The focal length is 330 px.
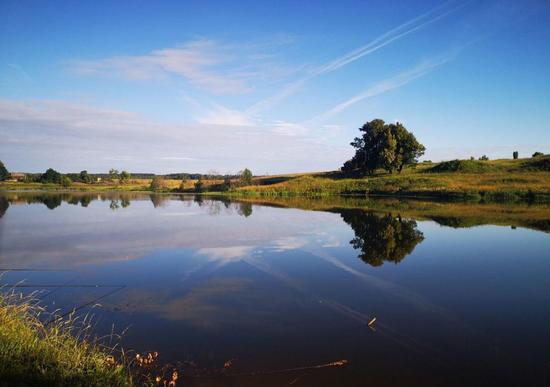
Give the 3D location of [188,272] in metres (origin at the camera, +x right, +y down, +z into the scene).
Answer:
(-2.19, 2.02, 8.32)

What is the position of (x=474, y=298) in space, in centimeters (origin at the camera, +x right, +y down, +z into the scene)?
(396, 207, 648)

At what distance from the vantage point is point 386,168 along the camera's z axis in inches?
1928

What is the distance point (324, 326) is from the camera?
17.1 ft

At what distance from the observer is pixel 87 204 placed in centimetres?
3080

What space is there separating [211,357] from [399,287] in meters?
4.52

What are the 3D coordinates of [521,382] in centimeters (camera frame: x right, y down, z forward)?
(288, 220, 381)

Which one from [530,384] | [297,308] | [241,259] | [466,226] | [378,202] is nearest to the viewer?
[530,384]

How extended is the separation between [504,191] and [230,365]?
3711 centimetres

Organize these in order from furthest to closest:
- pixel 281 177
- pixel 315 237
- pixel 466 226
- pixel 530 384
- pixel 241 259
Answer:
pixel 281 177
pixel 466 226
pixel 315 237
pixel 241 259
pixel 530 384

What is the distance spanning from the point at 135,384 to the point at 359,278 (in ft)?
17.7

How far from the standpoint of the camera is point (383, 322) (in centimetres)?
537

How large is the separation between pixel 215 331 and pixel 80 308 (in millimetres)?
2767

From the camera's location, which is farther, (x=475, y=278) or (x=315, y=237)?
(x=315, y=237)

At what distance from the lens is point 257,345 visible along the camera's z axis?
4637 mm

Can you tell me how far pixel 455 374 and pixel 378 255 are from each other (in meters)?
6.10

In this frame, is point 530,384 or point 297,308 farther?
point 297,308

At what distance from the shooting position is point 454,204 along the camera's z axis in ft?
93.6

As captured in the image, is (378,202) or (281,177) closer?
(378,202)

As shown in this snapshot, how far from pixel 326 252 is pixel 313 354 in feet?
20.5

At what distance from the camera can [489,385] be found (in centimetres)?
375

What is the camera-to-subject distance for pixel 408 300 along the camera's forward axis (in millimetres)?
6359

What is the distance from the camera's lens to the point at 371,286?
23.5 ft
